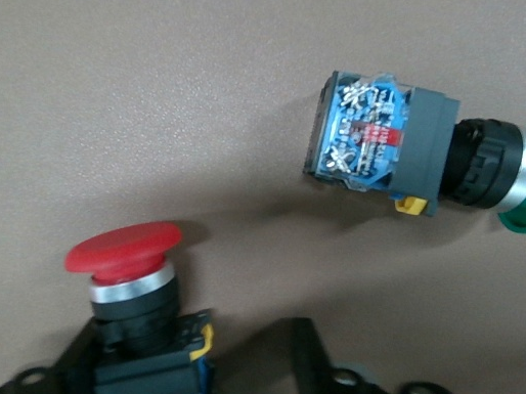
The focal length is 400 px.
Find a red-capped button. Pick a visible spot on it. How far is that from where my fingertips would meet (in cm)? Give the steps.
Where the fingertips would meet: at (201, 333), depth ≈ 16.4 cm
Red-capped button: at (126, 254), depth ≈ 12.7 cm
Ahead = object depth - fingertip depth = 12.7 - 16.4 = -3.7 cm
Right of the fingertips ≈ -2.2 cm
Down from the fingertips ≈ -4.0 cm
Total distance = sqrt(ahead^2 + right^2 + down^2) = sqrt((-3.7)^2 + (-2.2)^2 + (-4.0)^2) = 5.9 cm
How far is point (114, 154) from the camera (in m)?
0.149
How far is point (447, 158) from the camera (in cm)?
12.6
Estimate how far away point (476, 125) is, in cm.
12.6
